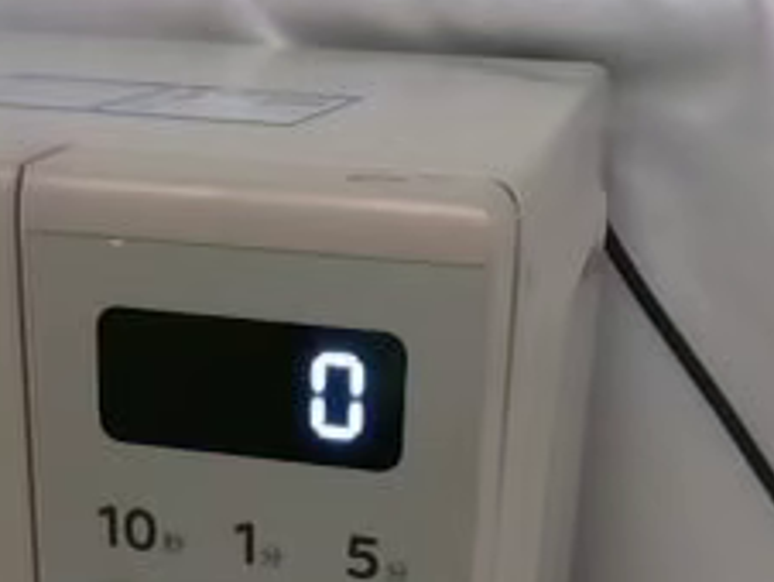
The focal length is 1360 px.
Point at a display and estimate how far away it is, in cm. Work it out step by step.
Pixel: (309, 395)
Opposite edges: (100, 376), (400, 403)
Span in pixels = √((400 - 100)² + (403 - 376)²) = 301 px
Actual span ≈ 5.1 cm
Distance = focal length · actual span / span in pixels = 1360 · 5.1 / 301 = 23.0 cm
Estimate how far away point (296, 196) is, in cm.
21.1
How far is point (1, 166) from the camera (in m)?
0.222
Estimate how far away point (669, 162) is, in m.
0.472
